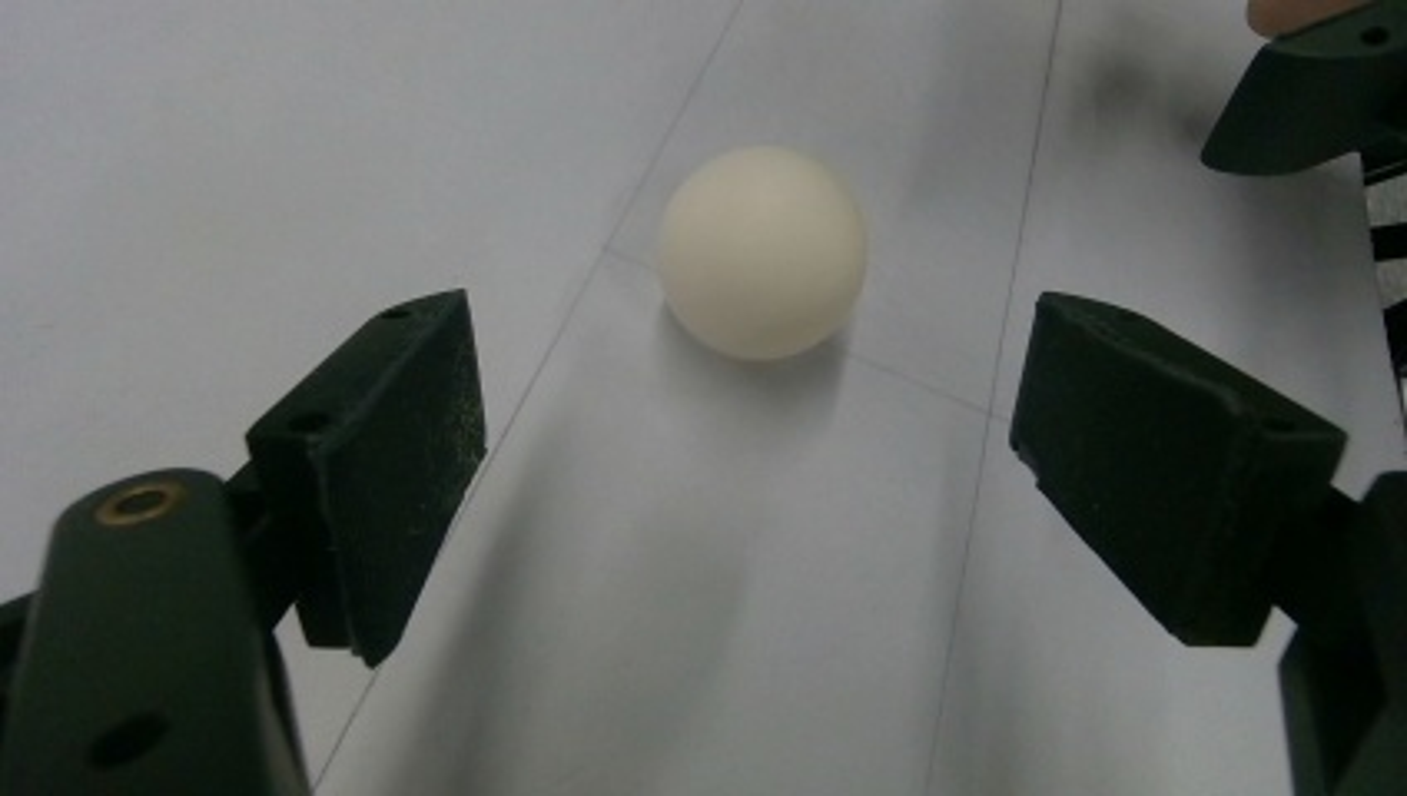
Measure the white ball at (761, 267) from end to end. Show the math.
Physical size ≈ 3.8 cm
Endpoints: (761, 147), (761, 359)
Apparent size = 359 − 147 = 212 px
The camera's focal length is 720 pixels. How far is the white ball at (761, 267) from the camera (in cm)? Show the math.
Distance = focal length × physical size ÷ apparent size = 720 × 3.8 ÷ 212 = 12.9 cm
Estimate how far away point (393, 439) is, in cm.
8.0
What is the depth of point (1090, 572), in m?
0.146
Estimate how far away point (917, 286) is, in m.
0.172
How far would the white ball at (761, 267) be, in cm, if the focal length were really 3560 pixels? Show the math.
Distance = focal length × physical size ÷ apparent size = 3560 × 3.8 ÷ 212 = 63.8 cm
